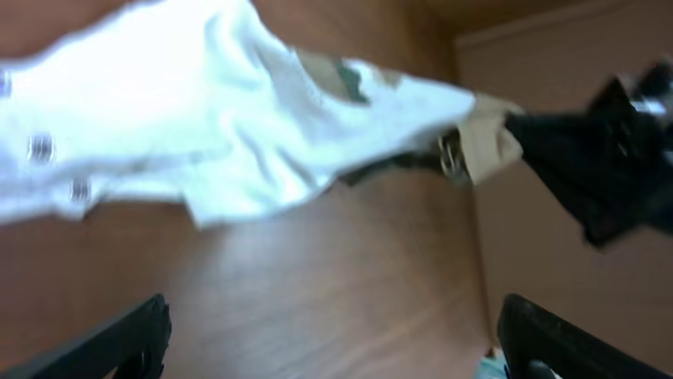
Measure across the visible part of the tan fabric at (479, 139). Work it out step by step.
True size ≈ 3.9 cm
Edge pixels: (460, 139), (516, 140)
Size in pixels = √((516 − 460)² + (140 − 139)²) = 56 px
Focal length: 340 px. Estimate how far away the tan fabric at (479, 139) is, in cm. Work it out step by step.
Depth = focal length × true size ÷ size in pixels = 340 × 3.9 ÷ 56 = 23.7 cm
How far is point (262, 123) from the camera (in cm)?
24.1
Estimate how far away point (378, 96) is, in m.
0.230
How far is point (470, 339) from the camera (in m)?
0.681
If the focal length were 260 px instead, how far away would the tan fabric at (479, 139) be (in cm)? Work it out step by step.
Depth = focal length × true size ÷ size in pixels = 260 × 3.9 ÷ 56 = 18.1 cm
